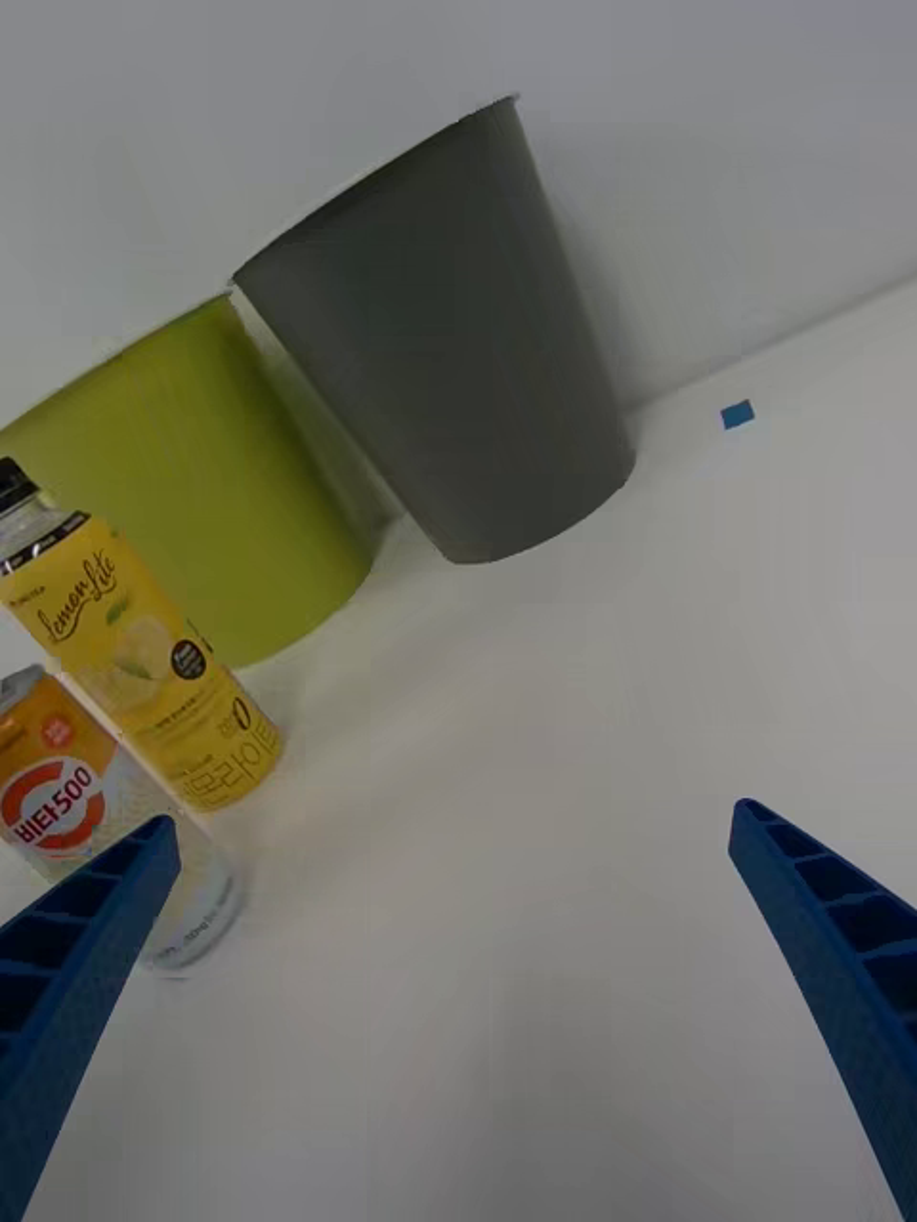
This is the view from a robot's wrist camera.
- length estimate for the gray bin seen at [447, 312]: 9.0 inches.
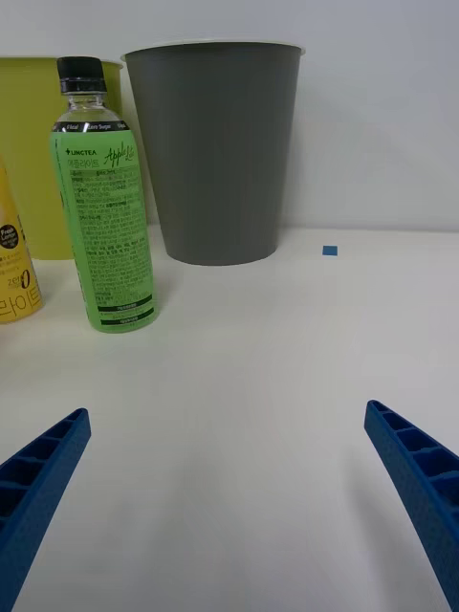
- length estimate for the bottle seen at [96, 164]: 8.0 inches.
